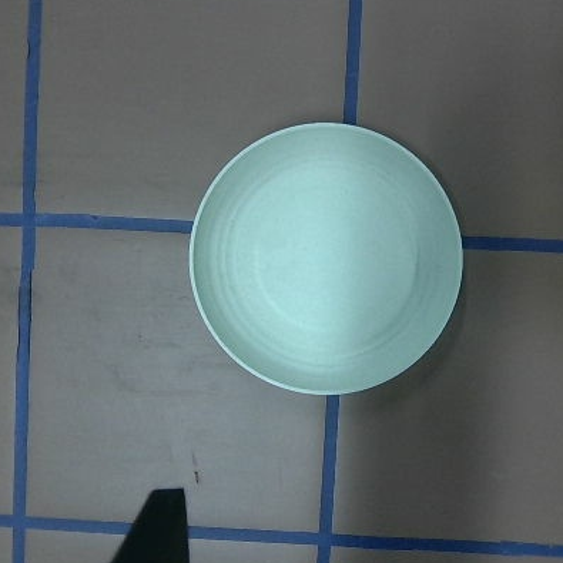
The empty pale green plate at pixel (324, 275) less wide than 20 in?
Yes.
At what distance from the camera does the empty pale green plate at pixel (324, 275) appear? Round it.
~51 cm.
